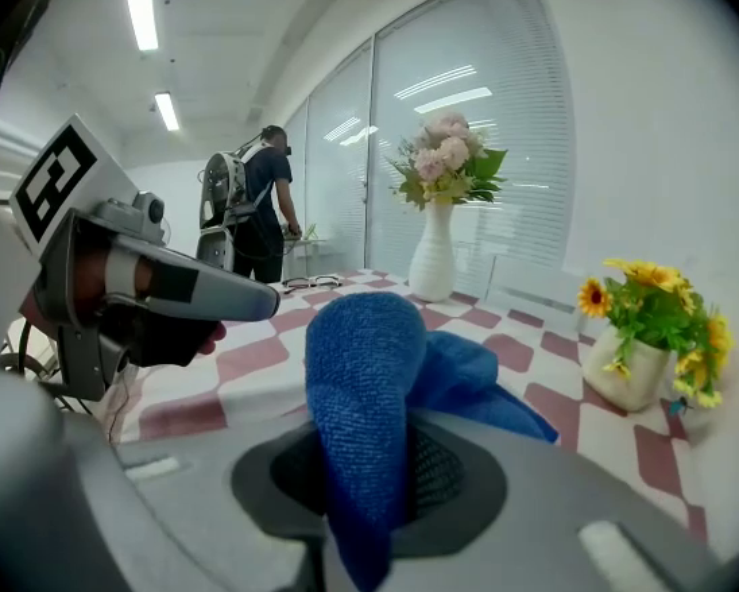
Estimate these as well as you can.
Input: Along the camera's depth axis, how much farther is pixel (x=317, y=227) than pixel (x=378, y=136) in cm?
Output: About 79.5 centimetres.
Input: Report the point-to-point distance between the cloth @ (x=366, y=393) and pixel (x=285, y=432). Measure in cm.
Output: About 3.4 centimetres.
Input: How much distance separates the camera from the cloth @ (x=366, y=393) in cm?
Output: About 7.1 centimetres.
